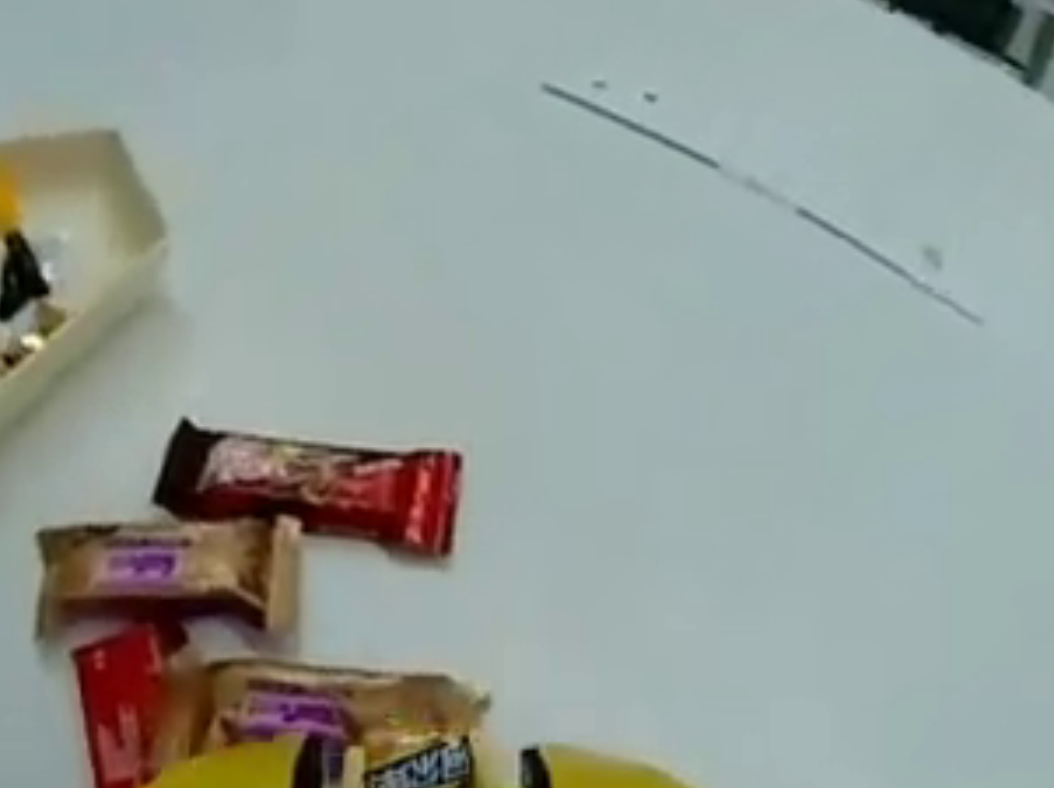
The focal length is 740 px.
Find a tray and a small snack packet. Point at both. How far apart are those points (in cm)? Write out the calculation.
Tray: pixel (78, 180), depth ≈ 34.3 cm
Small snack packet: pixel (344, 492), depth ≈ 22.8 cm
Gap across the image ≈ 21.6 cm
Depth gap = 34.3 − 22.8 = 11.5 cm
Straight-line distance = √(gap across the image² + depth gap²) = √(21.6² + 11.5²) = 24.5 cm
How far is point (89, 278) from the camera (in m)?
0.301
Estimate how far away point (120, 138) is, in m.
0.324
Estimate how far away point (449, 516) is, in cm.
22.9
